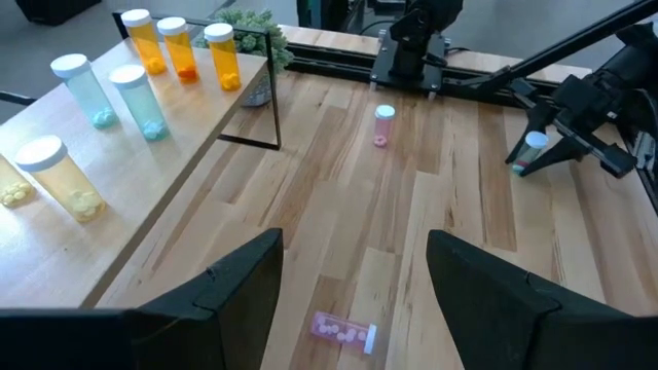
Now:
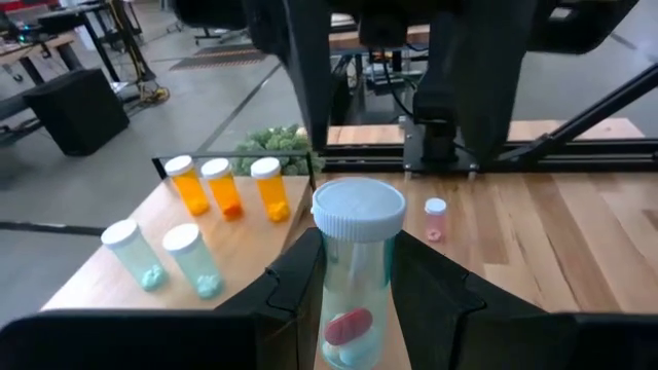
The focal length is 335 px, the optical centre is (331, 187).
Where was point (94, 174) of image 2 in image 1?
[61, 47]
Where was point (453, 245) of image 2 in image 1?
[395, 152]
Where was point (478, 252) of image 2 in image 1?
[415, 161]
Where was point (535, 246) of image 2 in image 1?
[465, 163]
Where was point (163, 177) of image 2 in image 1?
[125, 37]
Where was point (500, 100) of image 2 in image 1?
moved
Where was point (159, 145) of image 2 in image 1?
hidden
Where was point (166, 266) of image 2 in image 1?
[117, 112]
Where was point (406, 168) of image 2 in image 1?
[372, 78]
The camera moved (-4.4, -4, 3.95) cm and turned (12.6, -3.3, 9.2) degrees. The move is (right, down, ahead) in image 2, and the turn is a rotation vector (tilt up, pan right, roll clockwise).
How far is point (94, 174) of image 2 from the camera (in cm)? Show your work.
Same point in image 1: (61, 47)
Lens distortion: small
With the camera's turn undone = (61, 47) rotated by (-12.6, 3.3, -9.2) degrees = (92, 170)
Shift in y = 170 − 174 = -4 px, too small to triangulate
Estimated depth ≈ 250.9 cm
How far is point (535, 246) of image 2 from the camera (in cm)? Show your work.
Same point in image 1: (465, 163)
Lens distortion: small
With the camera's turn undone = (465, 163) rotated by (-12.6, 3.3, -9.2) degrees = (488, 214)
Shift in x = 488 − 535 = -47 px
Pixels from centre = 488 − 331 = 157 px
Depth = (focal length × move right − pixels from centre × move ahead) ÷ shift = (335 × (-4.4) − 157 × 3.95) ÷ (-47) = (-1474 − 620.15) ÷ (-47) = -2094.15 ÷ (-47) = 44.6 cm
